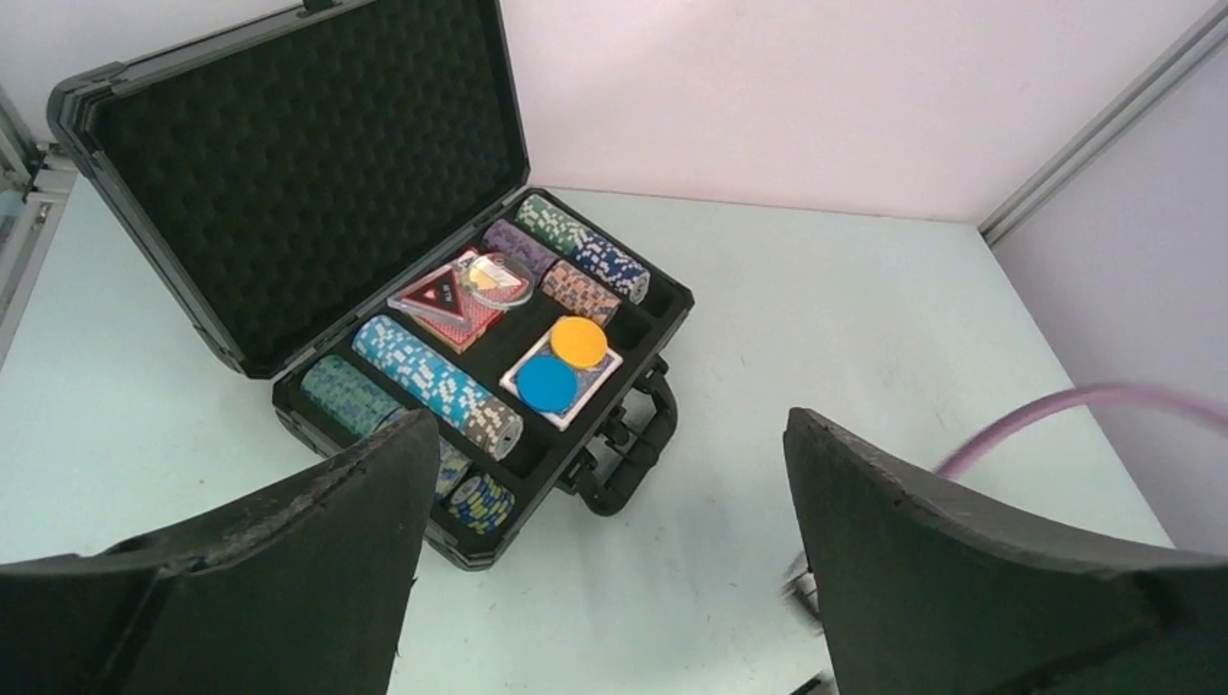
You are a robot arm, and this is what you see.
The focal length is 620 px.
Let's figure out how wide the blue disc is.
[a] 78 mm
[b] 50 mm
[b]
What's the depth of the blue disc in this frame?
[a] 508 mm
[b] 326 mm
[a]
